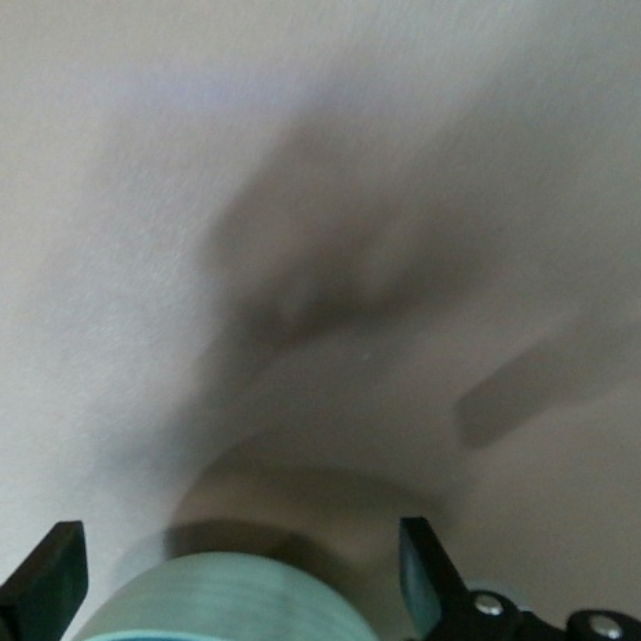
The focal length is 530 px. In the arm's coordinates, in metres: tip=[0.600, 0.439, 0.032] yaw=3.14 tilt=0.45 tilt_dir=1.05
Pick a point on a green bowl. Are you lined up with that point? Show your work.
Green bowl: pixel (229, 607)
Where the gripper would land: (270, 453)
Error right in the image ≈ -0.005 m
Error up in the image ≈ -0.033 m
Image right, in the arm's axes = (cos(yaw), sin(yaw)) = (cos(3.14), sin(3.14)) = (-1.000, 0.002)
Image up, in the arm's axes = (-sin(yaw), cos(yaw)) = (-0.002, -1.000)
Move = error right × image right + error up × image up = -0.005 × (-1.000, 0.002) + (-0.033) × (-0.002, -1.000) = (0.005, 0.033) m
New position = tip + move = (0.600, 0.439) + (0.005, 0.033) = (0.605, 0.472) m
Length of the move = √(0.005² + 0.033²) = 0.033 m
Lined up (within 0.02 m)? 0.033 ≥ 0.02, so no
